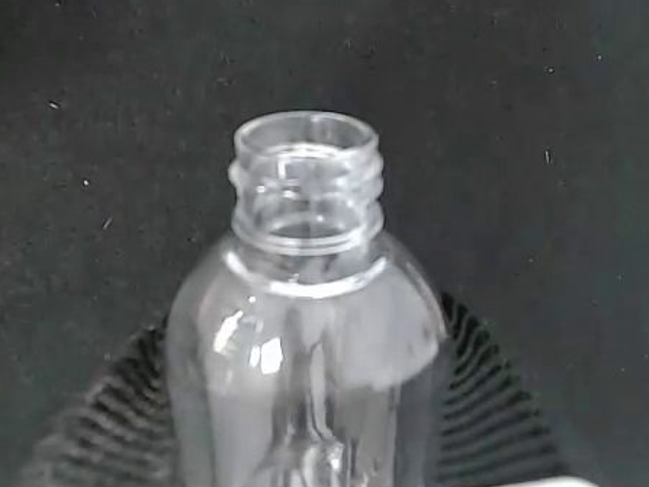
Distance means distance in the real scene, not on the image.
measured distance point column 430, row 34 to point column 180, row 262 ... 9.9cm
point column 561, row 451 z distance from camera ... 8.9cm
sensor-to-point column 430, row 34 distance ... 19.2cm
direct distance point column 623, row 32–point column 561, row 451 ... 16.2cm
point column 421, row 208 depth estimate ... 20.1cm
